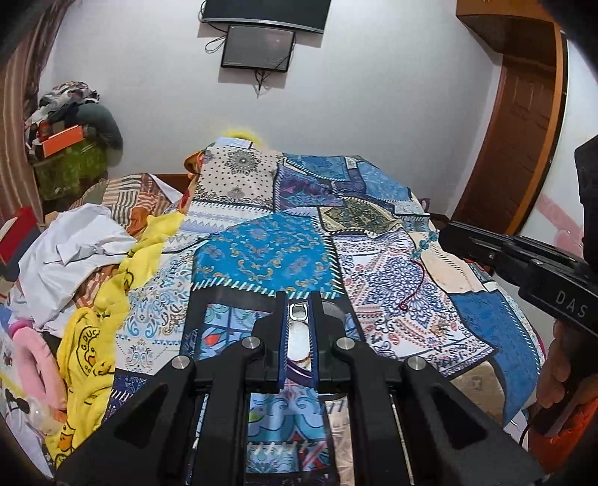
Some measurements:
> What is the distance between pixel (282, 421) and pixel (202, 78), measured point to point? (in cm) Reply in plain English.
I get 157.4 centimetres.
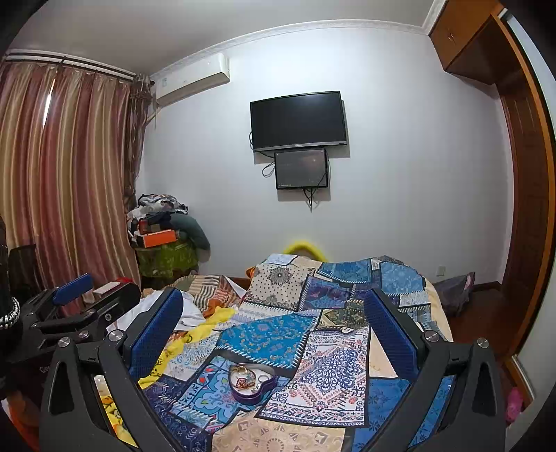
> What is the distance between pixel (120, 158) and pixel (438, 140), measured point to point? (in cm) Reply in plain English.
I get 292.0 centimetres.
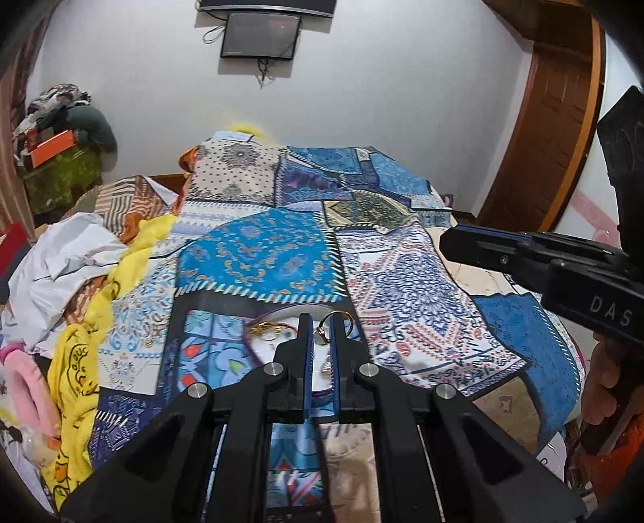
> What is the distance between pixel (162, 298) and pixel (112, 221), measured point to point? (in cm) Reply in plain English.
I get 68.0 centimetres.
